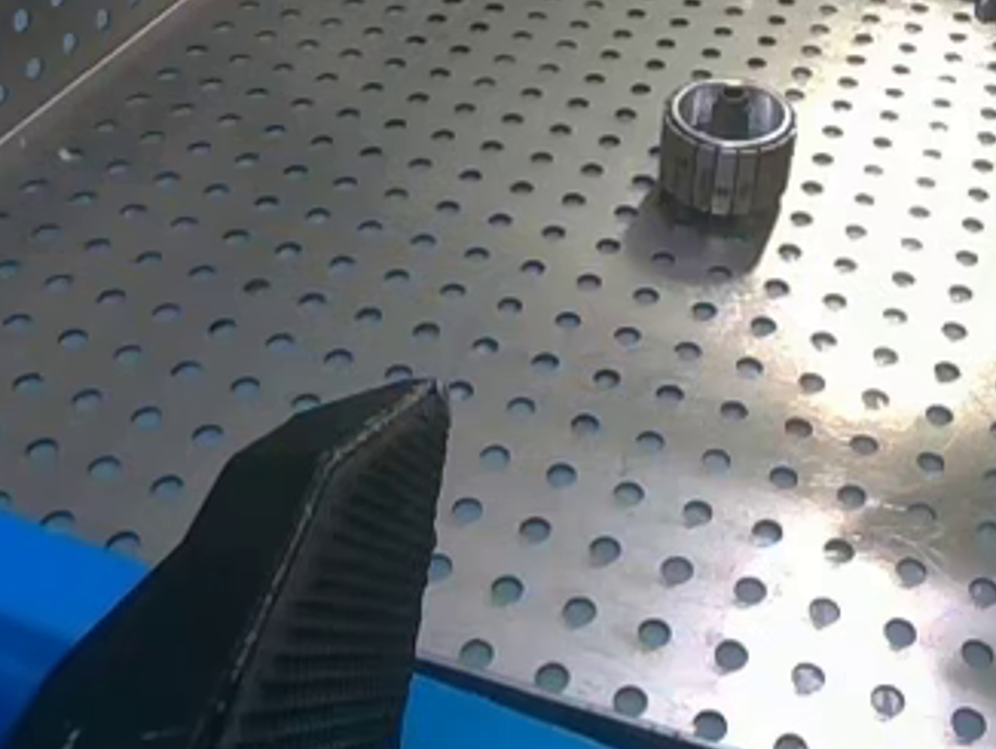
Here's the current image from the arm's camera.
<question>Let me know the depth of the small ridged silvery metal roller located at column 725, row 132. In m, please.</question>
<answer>0.322 metres</answer>
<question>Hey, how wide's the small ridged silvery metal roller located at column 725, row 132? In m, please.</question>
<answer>0.034 metres</answer>
